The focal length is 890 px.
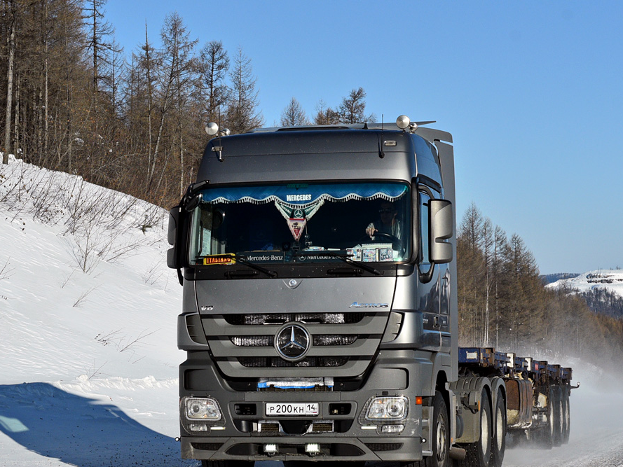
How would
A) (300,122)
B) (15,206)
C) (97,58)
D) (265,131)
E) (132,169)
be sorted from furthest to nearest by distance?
(300,122)
(97,58)
(132,169)
(15,206)
(265,131)

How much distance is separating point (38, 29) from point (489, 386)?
30717 millimetres

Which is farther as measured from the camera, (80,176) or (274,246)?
(80,176)

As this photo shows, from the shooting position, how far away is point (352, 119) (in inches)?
2497

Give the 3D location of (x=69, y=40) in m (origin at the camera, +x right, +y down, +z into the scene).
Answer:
(-10.49, -8.34, 38.45)

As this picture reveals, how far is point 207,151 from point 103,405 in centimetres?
816

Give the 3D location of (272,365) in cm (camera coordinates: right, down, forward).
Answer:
(-36, 125, 838)

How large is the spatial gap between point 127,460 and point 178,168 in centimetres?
4215

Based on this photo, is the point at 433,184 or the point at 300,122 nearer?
the point at 433,184

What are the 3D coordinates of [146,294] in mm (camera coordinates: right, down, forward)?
(-5028, 1854, 26942)

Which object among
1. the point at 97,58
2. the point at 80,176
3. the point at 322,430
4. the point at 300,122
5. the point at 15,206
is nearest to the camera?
the point at 322,430

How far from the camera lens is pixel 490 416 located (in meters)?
11.7

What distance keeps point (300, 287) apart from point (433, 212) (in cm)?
152

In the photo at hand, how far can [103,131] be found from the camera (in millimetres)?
48313

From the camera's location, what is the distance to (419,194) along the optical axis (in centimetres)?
872

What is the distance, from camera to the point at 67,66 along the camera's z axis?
40.3 metres

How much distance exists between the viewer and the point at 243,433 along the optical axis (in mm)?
8481

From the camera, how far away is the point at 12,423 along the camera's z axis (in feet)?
43.5

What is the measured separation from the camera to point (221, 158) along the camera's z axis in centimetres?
923

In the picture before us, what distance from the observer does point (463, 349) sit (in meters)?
11.6

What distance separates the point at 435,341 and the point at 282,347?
1690 millimetres

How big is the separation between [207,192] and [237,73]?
5501 centimetres
